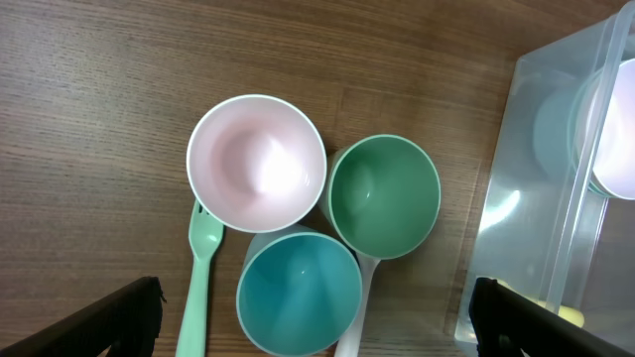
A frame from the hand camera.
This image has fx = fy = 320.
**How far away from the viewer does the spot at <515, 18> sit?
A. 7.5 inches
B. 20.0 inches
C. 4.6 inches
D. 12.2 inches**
D

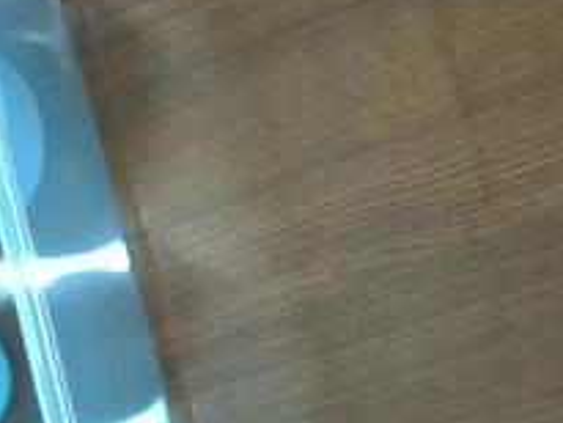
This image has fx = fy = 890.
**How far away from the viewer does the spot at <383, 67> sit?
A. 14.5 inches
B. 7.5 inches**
A

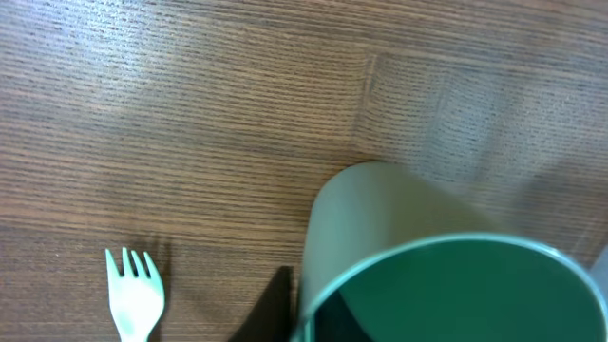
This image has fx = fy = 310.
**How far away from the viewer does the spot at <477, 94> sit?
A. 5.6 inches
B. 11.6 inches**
A

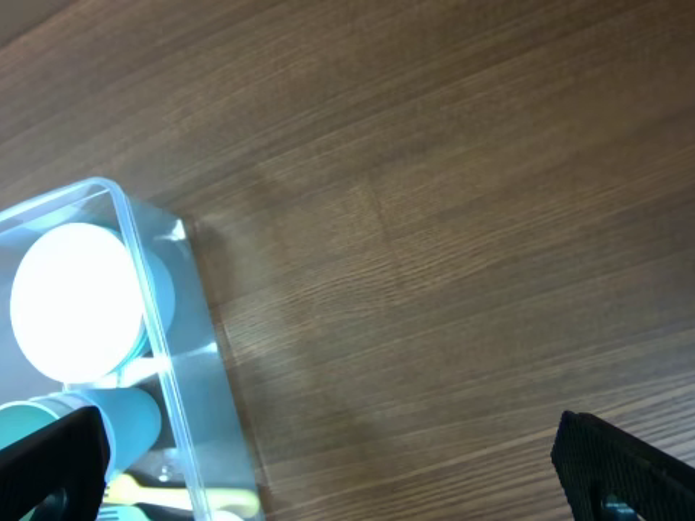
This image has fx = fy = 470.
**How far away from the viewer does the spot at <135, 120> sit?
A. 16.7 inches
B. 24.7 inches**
A

